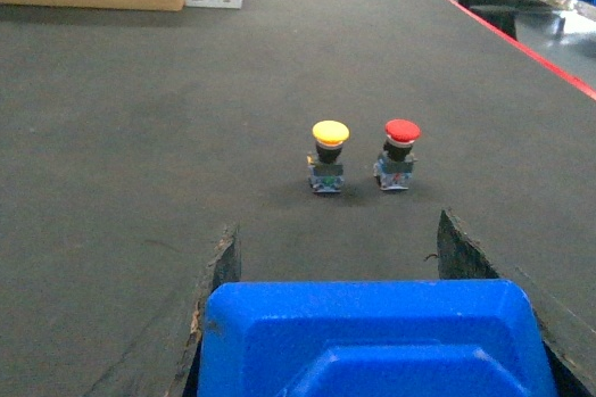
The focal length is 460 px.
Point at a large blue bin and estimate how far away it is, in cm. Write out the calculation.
Location: (441, 338)
Opposite edges: (204, 338), (540, 338)
Apparent size = 540 - 204 = 336 px
Actual size ≈ 4.8 cm
Depth = focal length × actual size / apparent size = 460 × 4.8 / 336 = 6.6 cm
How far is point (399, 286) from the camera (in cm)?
6.9
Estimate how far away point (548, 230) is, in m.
0.49
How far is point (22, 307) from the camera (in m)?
0.38
